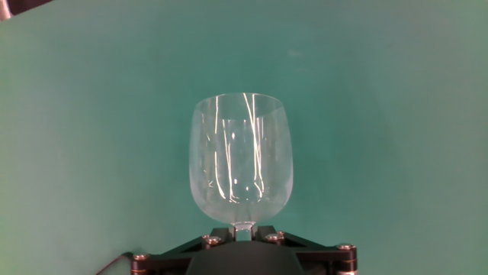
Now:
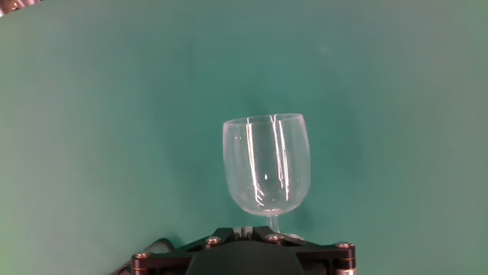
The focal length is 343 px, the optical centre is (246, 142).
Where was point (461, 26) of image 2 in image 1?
[474, 15]
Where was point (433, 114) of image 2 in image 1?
[448, 116]
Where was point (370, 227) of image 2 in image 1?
[378, 254]
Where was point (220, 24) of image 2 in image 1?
[199, 25]
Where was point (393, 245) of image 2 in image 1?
out of view
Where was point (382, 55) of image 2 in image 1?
[382, 51]
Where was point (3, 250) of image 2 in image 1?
out of view
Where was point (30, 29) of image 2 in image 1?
[6, 41]
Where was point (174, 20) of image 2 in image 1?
[151, 24]
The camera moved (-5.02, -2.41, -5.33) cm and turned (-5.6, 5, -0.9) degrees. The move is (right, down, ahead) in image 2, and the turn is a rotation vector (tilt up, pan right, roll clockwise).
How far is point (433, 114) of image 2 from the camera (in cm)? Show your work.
Same point in image 1: (448, 116)
Lens distortion: small
Corrected for the turn = (448, 116) rotated by (5.6, -5, 0.9) degrees = (412, 87)
Parallax in y = 87 - 114 = -27 px
Pixels from centre = 87 - 142 = -55 px
Depth = (focal length * move down - pixels from centre * move ahead) / parallax = (343 * (-2.41) - (-55) * (-5.33)) / (-27) = (-826.63 - 293.15) / (-27) = -1119.78 / (-27) = 41.5 cm
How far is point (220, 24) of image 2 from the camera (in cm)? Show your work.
Same point in image 1: (199, 25)
Lens distortion: small
Corrected for the turn = (199, 25) rotated by (5.6, -5, 0.9) degrees = (168, -17)
Parallax in x = 168 - 220 = -52 px
Pixels from centre = 168 - 246 = -78 px
Depth = (focal length * move right - pixels from centre * move ahead) / parallax = (343 * (-5.02) - (-78) * (-5.33)) / (-52) = (-1721.86 - 415.74) / (-52) = -2137.6 / (-52) = 41.1 cm
